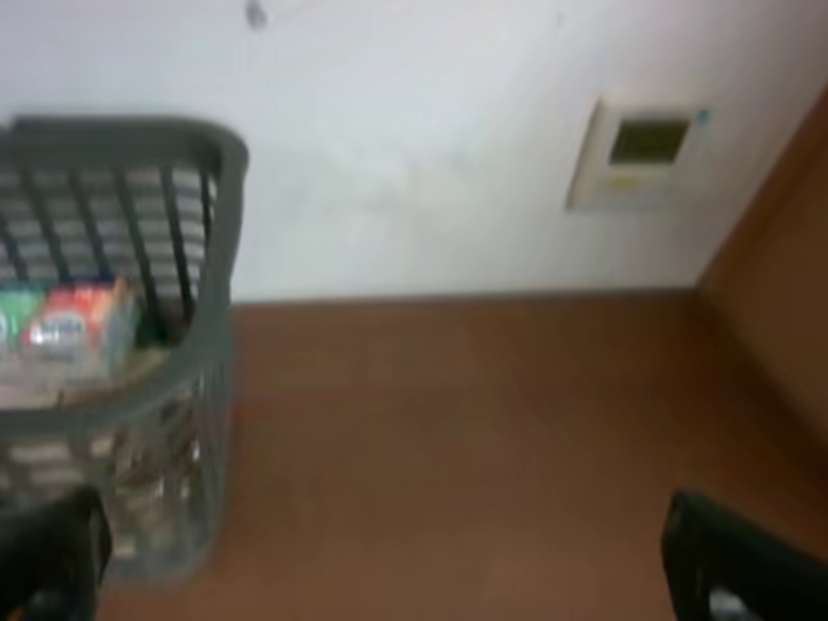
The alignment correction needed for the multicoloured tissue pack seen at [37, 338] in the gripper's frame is 9.4 inches left and 4.1 inches down.
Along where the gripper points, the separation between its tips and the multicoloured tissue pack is 10.3 inches.
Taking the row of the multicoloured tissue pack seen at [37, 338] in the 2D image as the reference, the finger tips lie below it.
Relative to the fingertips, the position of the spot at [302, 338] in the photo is higher.
